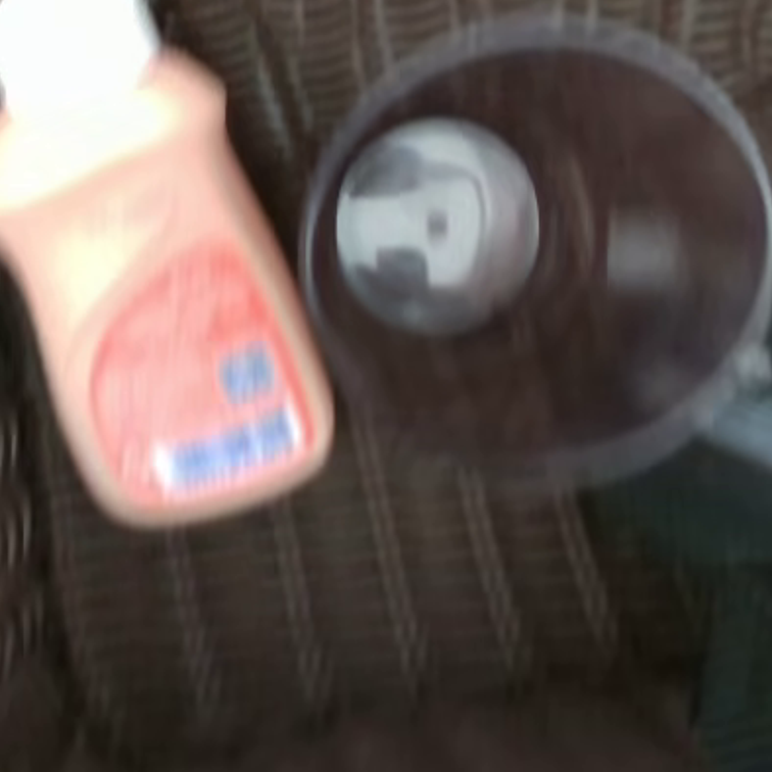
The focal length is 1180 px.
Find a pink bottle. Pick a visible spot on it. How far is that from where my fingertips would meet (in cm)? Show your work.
Where the fingertips would meet: at (317, 606), depth ≈ 12.4 cm
Pink bottle: at (106, 191), depth ≈ 20.4 cm
Forward = object depth - fingertip depth = 20.4 - 12.4 = 8.0 cm
Right of the fingertips ≈ -3.4 cm
Down from the fingertips ≈ -5.2 cm
Distance = √(forward² + right² + down²) = √(8.0² + (-3.4)² + (-5.2)²) = 10.1 cm
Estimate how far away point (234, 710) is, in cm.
26.5
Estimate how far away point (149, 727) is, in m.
0.266
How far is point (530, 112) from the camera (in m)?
0.263
